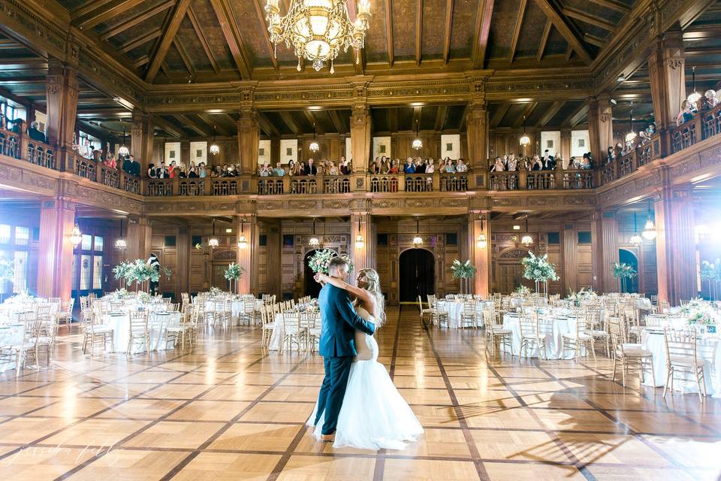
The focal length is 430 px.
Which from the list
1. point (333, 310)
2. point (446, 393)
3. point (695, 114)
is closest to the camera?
point (333, 310)

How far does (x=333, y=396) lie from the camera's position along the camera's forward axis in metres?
3.78

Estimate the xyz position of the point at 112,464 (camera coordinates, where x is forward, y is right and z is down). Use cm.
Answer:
(339, -193, 175)

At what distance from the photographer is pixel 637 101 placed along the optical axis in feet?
48.0

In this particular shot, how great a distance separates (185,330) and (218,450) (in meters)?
6.54

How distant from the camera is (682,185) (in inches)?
388

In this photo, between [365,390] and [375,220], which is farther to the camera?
[375,220]

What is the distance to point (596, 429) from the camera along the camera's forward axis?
420cm

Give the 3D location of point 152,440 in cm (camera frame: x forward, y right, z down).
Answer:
(388, -185, 178)

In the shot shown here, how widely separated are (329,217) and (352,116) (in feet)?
14.9

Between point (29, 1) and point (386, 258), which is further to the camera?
point (386, 258)

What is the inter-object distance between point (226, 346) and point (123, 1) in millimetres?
9705

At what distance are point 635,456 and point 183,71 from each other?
16.5 metres

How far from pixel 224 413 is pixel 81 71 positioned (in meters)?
11.6

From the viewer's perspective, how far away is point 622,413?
4.69 m

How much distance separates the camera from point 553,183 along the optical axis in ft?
46.3

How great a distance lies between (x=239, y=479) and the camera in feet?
10.4

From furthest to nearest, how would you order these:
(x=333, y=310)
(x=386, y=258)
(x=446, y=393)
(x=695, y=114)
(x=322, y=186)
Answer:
(x=386, y=258)
(x=322, y=186)
(x=695, y=114)
(x=446, y=393)
(x=333, y=310)

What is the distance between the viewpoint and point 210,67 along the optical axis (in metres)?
15.3

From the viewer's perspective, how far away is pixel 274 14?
7055mm

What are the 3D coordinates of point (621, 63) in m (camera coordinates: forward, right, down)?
(12.06, 7.24, -4.91)

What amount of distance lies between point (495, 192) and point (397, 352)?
7823mm

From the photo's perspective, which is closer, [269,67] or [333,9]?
[333,9]
